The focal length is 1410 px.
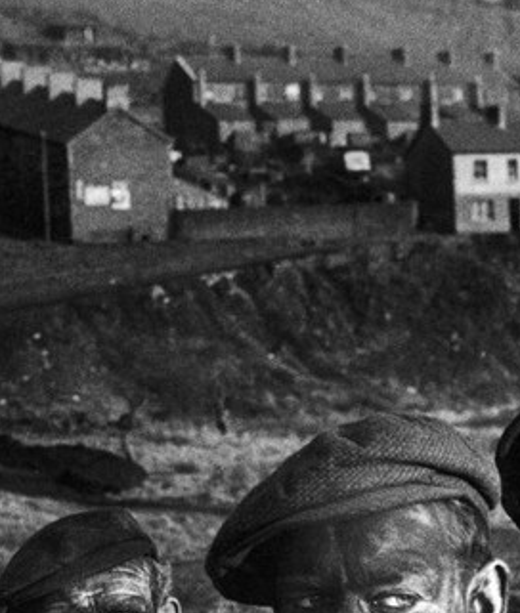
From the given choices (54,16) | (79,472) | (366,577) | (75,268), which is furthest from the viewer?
(54,16)

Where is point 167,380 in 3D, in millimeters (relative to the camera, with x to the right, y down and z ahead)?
(-1524, 1230, 23315)

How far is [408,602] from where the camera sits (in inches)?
83.6

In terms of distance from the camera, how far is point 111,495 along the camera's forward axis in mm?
17378

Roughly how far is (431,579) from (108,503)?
14.8 meters

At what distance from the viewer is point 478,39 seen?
4479 cm

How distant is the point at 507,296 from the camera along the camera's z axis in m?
27.4

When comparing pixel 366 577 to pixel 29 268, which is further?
pixel 29 268

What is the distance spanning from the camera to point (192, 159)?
111 ft

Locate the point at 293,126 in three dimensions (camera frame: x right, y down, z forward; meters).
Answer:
(0.86, -4.55, 36.36)

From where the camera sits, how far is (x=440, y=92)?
37.0m

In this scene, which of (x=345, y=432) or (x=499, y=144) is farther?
(x=499, y=144)

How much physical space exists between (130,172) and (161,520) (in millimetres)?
13090

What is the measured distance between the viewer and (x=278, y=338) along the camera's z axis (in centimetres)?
2552

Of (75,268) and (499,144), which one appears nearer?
(75,268)

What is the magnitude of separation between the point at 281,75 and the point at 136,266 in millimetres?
12689

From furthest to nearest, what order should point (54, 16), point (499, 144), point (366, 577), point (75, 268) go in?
point (54, 16) > point (499, 144) > point (75, 268) > point (366, 577)

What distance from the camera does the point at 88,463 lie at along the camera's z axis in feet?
60.6

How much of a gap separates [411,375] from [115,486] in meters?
7.99

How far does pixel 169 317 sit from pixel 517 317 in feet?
21.7

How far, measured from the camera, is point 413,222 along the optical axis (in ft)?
107

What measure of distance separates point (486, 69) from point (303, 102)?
7134 millimetres

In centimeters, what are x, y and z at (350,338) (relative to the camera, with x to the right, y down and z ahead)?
(168, 60, 2617)
